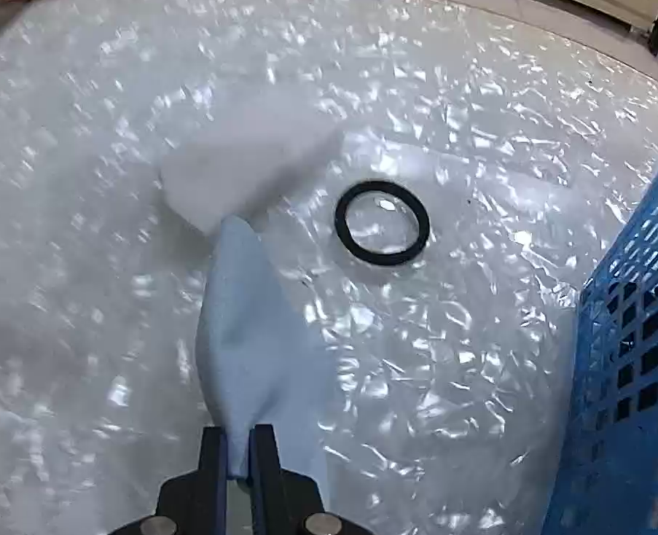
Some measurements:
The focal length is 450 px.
Q1. Estimate the camera's range to the surface at (76, 442).
A1. about 0.163 m

Q2. From the camera, how far is the surface at (25, 199)?
A2. about 0.227 m

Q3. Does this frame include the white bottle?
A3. no

Q4. I need to know if the light blue cloth is closer than 0.2 m to the camera.
A4. yes

